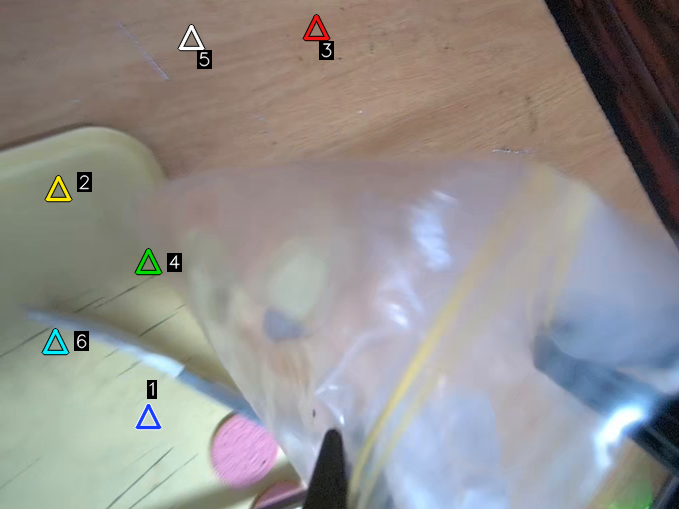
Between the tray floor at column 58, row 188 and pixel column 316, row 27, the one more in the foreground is the tray floor at column 58, row 188.
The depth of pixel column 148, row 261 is 222mm.
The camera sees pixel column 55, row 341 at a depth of 197mm.
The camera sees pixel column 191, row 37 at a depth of 262mm.
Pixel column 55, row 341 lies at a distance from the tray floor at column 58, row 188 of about 90mm.
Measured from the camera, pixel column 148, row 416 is 206mm away.
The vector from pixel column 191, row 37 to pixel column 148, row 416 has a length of 260mm.
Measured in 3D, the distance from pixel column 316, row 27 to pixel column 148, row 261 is 240mm.
